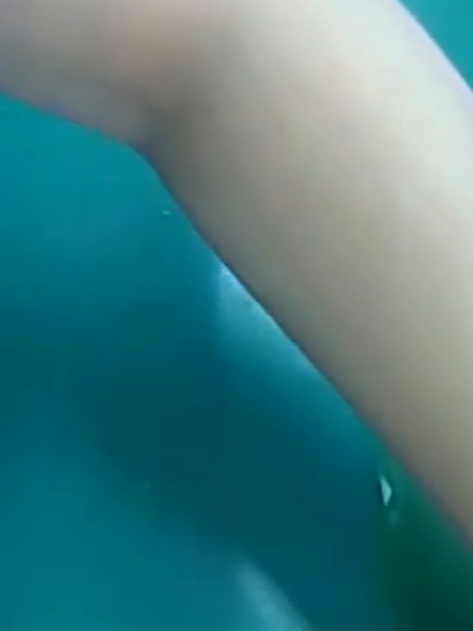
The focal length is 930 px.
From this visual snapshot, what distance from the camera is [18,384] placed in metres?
0.31

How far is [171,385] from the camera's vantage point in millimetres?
311

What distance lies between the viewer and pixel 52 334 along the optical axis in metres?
0.31

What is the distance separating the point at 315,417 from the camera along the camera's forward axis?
31.0cm

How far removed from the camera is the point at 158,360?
31.2 centimetres

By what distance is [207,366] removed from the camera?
311 millimetres

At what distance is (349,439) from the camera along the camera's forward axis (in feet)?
1.02

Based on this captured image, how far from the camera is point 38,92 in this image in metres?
0.21
